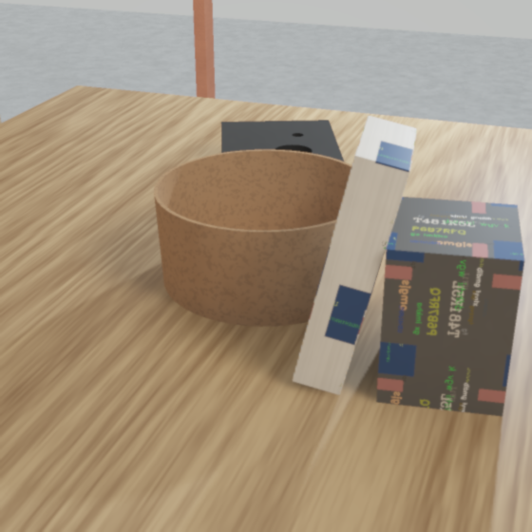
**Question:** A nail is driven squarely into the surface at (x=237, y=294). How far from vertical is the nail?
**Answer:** 87 deg

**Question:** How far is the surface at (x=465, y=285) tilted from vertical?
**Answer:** 0 deg

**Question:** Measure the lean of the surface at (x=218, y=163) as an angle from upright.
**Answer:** 2 deg

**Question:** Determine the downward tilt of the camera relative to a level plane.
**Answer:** 27 deg

